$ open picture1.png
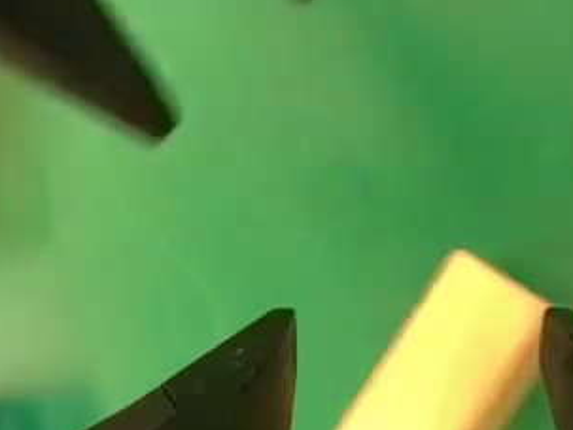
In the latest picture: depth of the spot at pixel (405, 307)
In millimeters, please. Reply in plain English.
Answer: It's about 185 mm away.
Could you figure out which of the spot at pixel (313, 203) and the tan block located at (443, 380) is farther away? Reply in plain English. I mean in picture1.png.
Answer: The spot at pixel (313, 203) is further.
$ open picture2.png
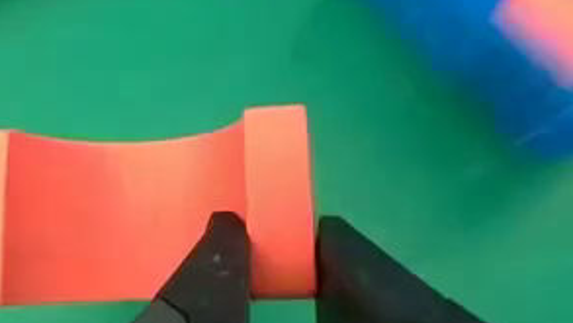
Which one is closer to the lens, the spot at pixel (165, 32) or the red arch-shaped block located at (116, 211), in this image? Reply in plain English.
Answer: The red arch-shaped block located at (116, 211) is closer to the camera.
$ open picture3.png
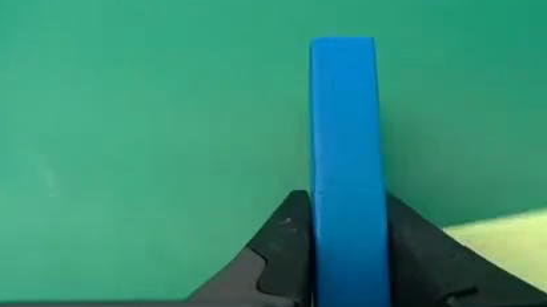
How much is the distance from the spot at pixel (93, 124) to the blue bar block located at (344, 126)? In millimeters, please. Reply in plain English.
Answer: The distance is about 86 mm.
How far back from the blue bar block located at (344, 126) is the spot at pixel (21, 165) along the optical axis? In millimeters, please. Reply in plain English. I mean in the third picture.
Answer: Roughly 56 mm.
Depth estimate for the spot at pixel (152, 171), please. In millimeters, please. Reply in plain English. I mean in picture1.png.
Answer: That's 277 mm.
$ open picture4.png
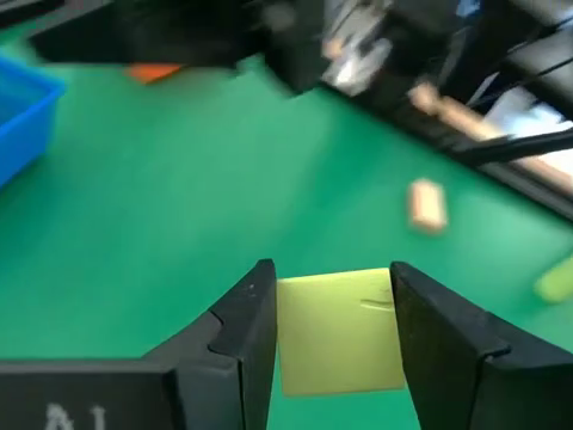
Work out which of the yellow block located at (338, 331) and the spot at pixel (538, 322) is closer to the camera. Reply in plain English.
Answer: The yellow block located at (338, 331) is nearer.
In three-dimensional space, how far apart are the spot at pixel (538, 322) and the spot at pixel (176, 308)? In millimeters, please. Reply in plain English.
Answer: It comes to 336 mm.
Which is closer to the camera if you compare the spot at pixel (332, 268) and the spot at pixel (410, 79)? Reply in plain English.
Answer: The spot at pixel (332, 268) sits closer.
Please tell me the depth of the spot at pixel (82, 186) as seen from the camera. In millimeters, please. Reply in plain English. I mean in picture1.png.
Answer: 306 mm.
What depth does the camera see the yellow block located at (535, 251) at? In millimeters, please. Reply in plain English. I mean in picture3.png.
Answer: It's about 83 mm away.
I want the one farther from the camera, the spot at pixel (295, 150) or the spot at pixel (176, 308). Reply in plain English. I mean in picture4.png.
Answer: It's the spot at pixel (295, 150).
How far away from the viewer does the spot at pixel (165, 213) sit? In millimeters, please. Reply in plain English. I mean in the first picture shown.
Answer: The spot at pixel (165, 213) sits about 265 mm away.
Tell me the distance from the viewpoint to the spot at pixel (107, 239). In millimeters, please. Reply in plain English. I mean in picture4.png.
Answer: Around 270 mm.
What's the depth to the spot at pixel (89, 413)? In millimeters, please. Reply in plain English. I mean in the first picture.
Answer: It's 263 mm away.
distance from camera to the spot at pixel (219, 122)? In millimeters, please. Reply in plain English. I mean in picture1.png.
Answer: Its depth is about 258 mm.
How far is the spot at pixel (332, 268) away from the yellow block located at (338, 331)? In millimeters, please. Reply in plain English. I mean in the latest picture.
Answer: That's roughly 231 mm.
